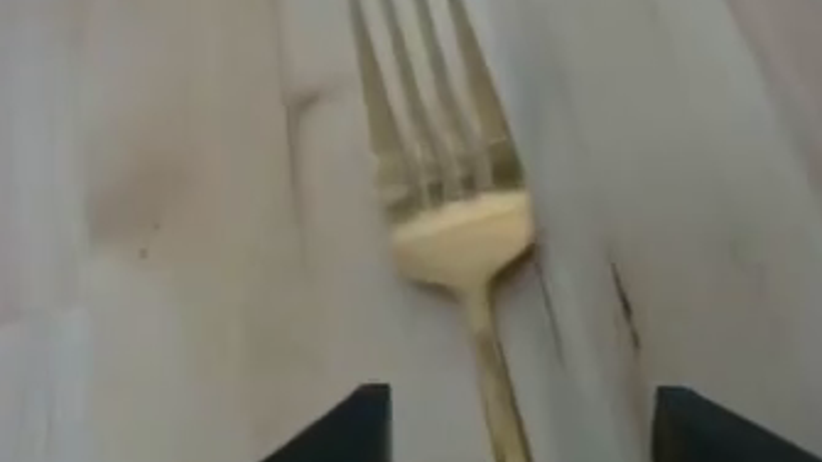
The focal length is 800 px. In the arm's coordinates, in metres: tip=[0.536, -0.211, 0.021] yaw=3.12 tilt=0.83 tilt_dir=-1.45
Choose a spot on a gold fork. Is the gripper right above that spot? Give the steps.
Gold fork: pixel (455, 195)
Where the gripper would land: (536, 451)
Gap right in the picture ≈ -0.012 m
Gap up in the picture ≈ 0.046 m
Picture right, in the arm's axes = (cos(yaw), sin(yaw)) = (cos(3.12), sin(3.12)) = (-1.000, 0.022)
Picture up, in the arm's axes = (-sin(yaw), cos(yaw)) = (-0.022, -1.000)
Move = gap right × picture right + gap up × picture up = -0.012 × (-1.000, 0.022) + 0.046 × (-0.022, -1.000) = (0.011, -0.046) m
Goal = tip + move = (0.536, -0.211) + (0.011, -0.046) = (0.547, -0.257) m
Length of the move = √(0.011² + (-0.046)²) = 0.047 m
Lined up (within 0.02 m)? 0.047 ≥ 0.02, so no
